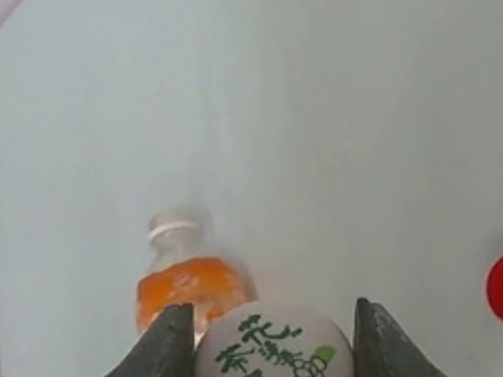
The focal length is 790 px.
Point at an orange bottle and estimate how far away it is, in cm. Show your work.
Pixel: (185, 273)
Edge pixels: (137, 314), (209, 253)
Size in the image = sqrt((209 - 137)**2 + (314 - 253)**2) = 94 px
True size ~ 5.5 cm
Depth = focal length * true size / size in the image = 790 * 5.5 / 94 = 46.2 cm
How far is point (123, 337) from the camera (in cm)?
58.9
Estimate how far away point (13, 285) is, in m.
0.742
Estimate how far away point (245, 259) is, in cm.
49.0
